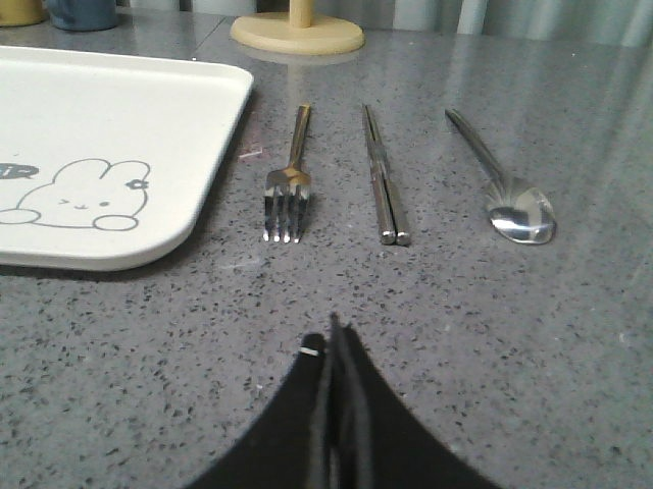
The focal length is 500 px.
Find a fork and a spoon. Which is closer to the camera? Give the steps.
Fork: pixel (289, 184), depth ≈ 25.6 cm
Spoon: pixel (505, 188), depth ≈ 29.8 cm
Depths: 25.6 < 29.8
Answer: fork
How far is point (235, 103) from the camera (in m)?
0.380
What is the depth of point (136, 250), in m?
0.205
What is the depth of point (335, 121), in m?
0.372
